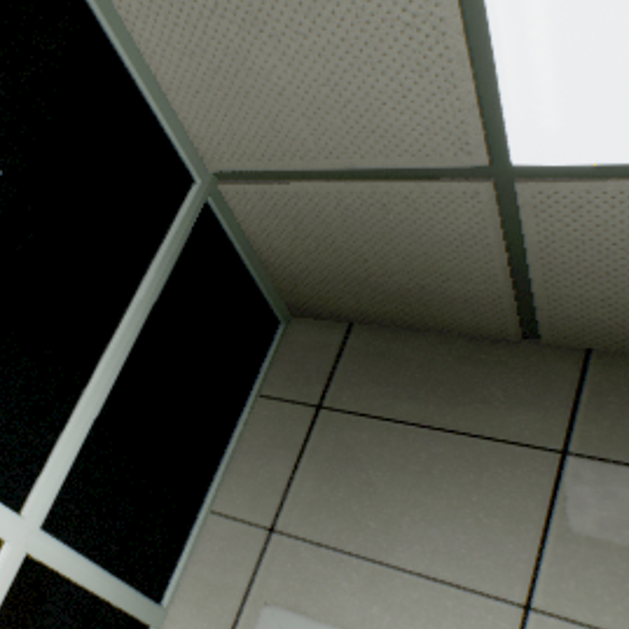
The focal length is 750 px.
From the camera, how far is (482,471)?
246 cm

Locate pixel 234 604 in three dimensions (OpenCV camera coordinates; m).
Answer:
(-0.27, 0.96, 2.41)

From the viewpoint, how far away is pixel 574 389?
2540 mm

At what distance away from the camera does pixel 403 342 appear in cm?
283

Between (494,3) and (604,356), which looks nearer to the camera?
(494,3)

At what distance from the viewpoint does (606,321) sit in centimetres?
246

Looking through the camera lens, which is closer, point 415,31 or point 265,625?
point 415,31

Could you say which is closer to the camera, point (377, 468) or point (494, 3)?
point (494, 3)

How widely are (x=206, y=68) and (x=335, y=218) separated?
64cm

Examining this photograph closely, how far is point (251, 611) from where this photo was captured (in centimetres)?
238

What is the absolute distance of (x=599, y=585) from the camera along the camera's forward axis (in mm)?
2176

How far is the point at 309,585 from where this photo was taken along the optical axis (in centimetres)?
238

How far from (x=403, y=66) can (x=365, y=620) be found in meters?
1.56

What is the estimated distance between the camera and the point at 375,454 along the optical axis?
2596mm

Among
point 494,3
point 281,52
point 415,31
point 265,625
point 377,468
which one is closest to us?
point 494,3

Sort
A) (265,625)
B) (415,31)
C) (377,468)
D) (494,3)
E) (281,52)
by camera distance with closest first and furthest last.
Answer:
(494,3) < (415,31) < (281,52) < (265,625) < (377,468)

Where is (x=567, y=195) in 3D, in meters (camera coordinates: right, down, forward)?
(0.62, -0.29, 2.07)

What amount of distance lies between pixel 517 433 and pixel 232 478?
3.19ft

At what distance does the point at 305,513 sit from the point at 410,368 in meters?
0.64

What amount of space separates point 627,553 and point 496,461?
0.43m

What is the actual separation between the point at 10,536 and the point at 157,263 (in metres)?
0.91

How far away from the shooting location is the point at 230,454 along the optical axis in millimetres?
2736

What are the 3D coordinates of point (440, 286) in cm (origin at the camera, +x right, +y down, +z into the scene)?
(39, -8, 257)
